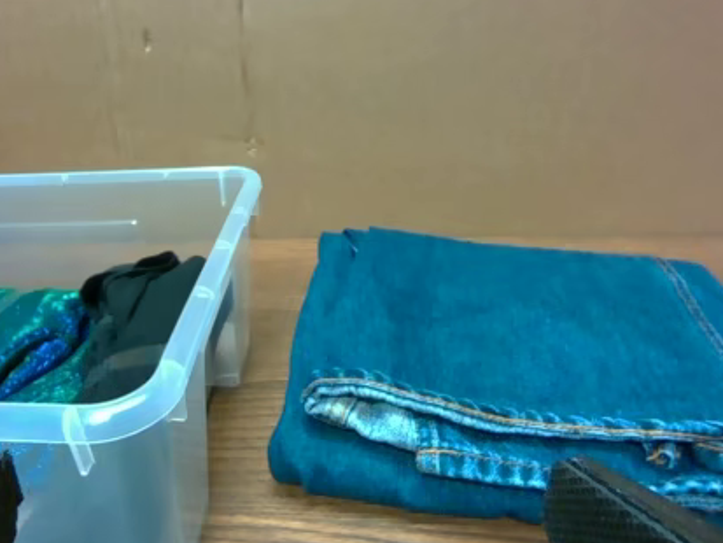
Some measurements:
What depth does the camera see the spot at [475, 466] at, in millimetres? I'd say 295 mm.
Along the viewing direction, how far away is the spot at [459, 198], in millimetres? The camera is 627 mm from the spot at [459, 198].
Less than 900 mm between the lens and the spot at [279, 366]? yes
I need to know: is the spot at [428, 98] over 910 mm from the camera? no
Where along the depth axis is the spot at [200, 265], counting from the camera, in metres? Looks like 0.358 m.
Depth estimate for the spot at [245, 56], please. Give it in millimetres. About 559 mm.
